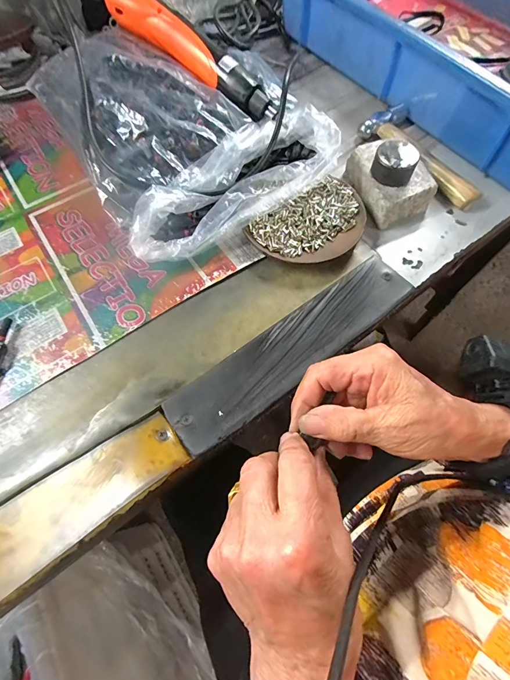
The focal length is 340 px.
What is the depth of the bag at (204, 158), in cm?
34.5
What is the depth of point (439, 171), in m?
0.356
